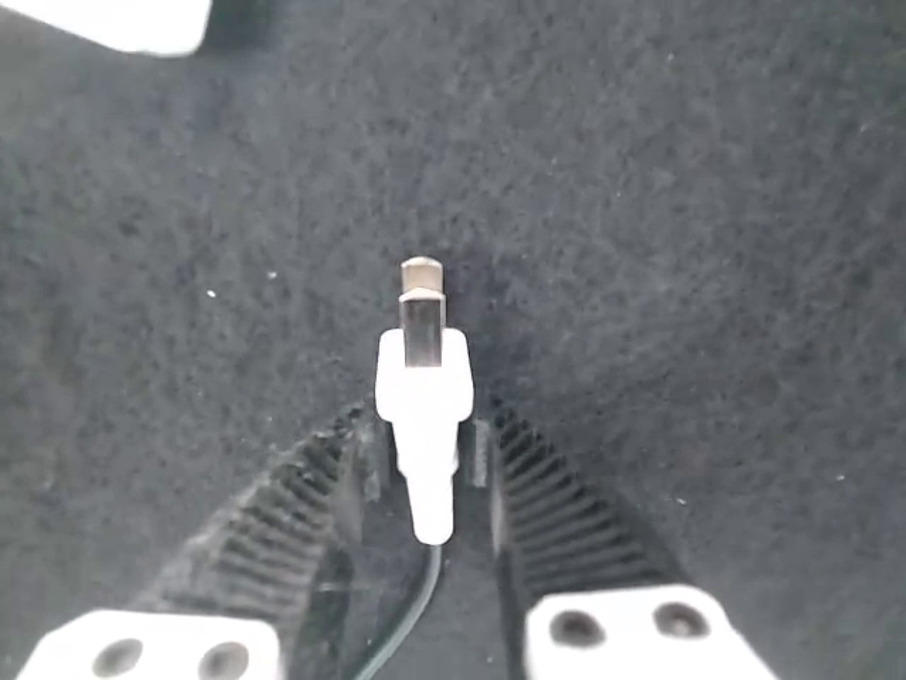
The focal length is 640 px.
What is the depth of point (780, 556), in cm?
12.7
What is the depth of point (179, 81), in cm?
9.8
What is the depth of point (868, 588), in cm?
13.0
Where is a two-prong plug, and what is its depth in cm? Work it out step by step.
Location: (422, 384)
Edge pixels: (375, 400), (473, 400)
Apparent size = 473 - 375 = 98 px
Real size ~ 1.6 cm
Depth = focal length * real size / apparent size = 640 * 1.6 / 98 = 10.4 cm
